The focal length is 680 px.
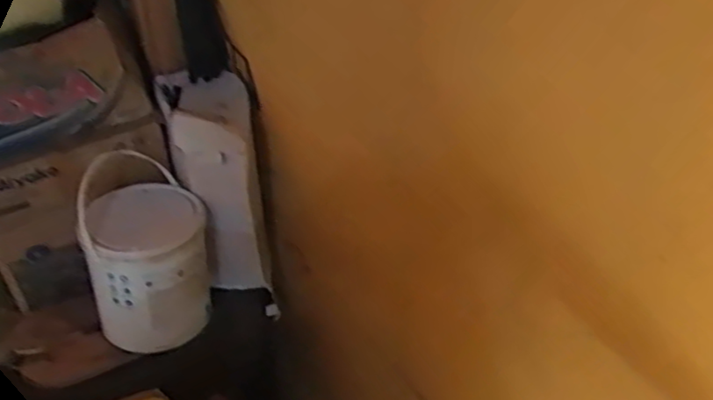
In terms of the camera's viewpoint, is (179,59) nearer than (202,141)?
No

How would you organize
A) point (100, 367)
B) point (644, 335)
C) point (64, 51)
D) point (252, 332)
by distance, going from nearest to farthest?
1. point (644, 335)
2. point (64, 51)
3. point (100, 367)
4. point (252, 332)

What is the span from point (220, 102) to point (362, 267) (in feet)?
1.176

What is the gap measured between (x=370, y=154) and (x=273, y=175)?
17.0cm

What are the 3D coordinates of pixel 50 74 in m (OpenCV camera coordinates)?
(-0.430, -0.177, 0.953)

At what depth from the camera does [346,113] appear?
1.022m

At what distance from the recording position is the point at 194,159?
1011mm

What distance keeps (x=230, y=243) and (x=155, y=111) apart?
0.793 ft

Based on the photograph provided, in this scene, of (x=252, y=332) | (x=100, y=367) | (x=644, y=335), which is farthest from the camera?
(x=252, y=332)

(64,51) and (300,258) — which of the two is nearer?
(64,51)

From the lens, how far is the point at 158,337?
1.043 meters

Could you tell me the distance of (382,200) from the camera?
107.8cm

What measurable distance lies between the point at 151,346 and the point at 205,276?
153 millimetres

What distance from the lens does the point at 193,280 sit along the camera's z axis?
40.65 inches

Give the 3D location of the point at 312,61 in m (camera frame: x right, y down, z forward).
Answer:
(-0.063, -0.196, 0.960)

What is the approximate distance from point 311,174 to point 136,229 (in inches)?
11.38

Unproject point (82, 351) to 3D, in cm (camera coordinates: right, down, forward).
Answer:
(-43.0, 23.7, 106.3)

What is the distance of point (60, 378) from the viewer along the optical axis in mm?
1055

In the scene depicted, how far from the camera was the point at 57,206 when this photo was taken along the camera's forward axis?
1.041 meters

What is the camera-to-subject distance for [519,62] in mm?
865

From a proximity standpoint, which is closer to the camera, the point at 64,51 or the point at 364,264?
the point at 64,51

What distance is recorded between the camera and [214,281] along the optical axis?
3.811 feet

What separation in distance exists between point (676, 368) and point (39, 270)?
94.9cm
